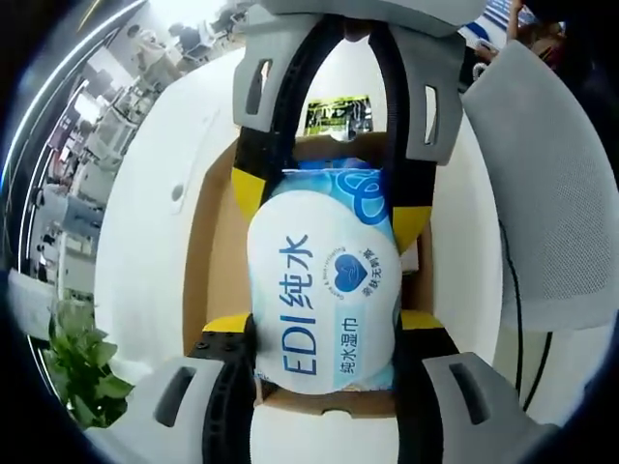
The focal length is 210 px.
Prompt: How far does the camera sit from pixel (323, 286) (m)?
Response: It's roughly 0.089 meters from the lens.

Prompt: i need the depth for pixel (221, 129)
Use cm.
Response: I'd estimate 39.4 centimeters.

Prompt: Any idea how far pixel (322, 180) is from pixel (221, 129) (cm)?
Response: Looks like 41.0 centimeters.

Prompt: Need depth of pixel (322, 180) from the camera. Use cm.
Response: Somewhere near 10.7 centimeters.

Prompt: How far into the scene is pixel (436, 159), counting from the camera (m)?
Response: 0.076 meters from the camera.

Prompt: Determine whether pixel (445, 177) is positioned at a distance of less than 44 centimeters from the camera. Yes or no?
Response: Yes.

